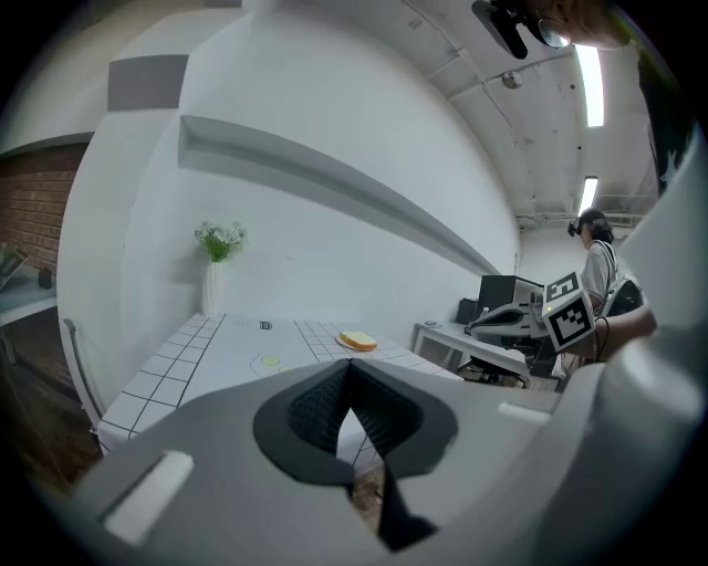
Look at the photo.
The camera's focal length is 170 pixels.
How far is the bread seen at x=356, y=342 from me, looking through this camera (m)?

Estimated at 0.584 m.

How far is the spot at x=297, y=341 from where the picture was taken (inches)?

21.3 in, roughly.

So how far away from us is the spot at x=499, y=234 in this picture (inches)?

Somewhere near 73.7 in.

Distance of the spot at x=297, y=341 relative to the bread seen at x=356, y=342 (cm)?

I get 21.2 cm.

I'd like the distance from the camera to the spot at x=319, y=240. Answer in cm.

About 76.9 cm from the camera.

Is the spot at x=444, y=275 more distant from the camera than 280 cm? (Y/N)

N

